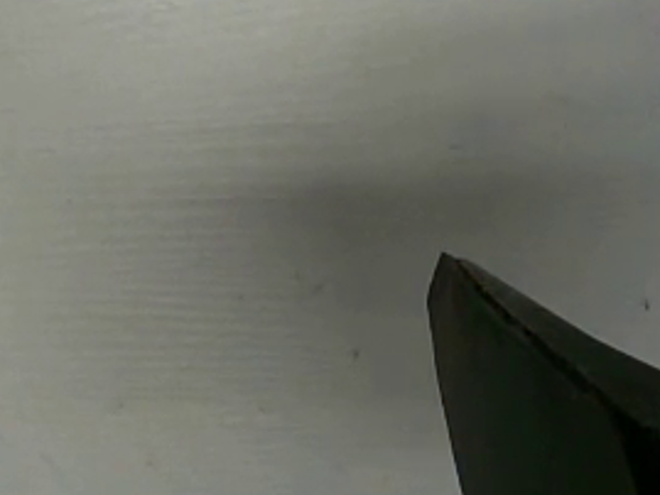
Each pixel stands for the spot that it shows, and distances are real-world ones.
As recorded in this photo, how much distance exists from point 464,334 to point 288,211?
5.81 inches

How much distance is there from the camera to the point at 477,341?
0.13 meters

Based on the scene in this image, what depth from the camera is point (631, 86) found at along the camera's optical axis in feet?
0.86

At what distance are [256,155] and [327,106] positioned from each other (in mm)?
25

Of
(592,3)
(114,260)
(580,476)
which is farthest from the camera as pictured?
(114,260)

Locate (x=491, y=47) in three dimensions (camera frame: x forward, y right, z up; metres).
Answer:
(0.262, 0.043, 0.054)

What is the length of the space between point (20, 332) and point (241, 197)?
3.38 inches

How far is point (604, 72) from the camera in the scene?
10.30 inches

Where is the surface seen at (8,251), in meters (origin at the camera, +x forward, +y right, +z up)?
(0.292, -0.100, -0.001)

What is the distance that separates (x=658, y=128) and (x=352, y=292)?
0.10 metres

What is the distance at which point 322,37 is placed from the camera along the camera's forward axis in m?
0.27

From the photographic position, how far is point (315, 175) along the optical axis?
0.28 m

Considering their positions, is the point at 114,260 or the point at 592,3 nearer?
the point at 592,3

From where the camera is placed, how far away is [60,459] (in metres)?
0.31

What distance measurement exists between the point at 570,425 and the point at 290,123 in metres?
0.18

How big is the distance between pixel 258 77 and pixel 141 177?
4.7 cm

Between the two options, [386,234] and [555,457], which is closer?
[555,457]

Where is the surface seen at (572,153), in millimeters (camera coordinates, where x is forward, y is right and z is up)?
(269, 65, 26)

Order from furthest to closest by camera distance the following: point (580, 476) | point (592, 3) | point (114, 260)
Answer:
point (114, 260)
point (592, 3)
point (580, 476)

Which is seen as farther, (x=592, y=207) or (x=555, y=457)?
(x=592, y=207)

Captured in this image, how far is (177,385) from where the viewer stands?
30.0 centimetres

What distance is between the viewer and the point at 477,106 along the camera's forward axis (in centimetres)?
26.7

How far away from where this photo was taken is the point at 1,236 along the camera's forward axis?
0.29 m
